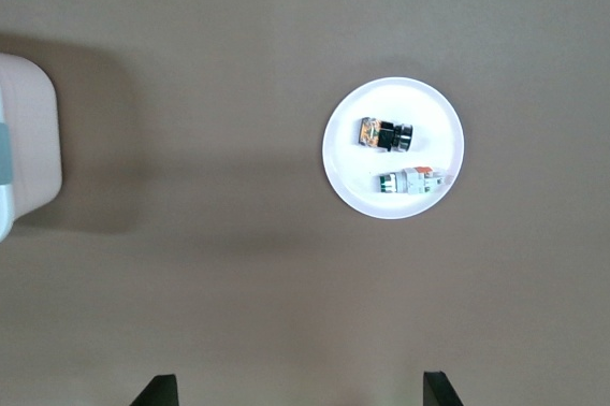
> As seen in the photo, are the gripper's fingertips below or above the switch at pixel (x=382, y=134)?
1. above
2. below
2.
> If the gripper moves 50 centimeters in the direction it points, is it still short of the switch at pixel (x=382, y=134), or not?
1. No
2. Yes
1.
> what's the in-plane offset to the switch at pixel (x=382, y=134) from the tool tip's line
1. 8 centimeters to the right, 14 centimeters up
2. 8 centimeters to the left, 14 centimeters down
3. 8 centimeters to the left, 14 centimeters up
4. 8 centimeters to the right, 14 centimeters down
1.
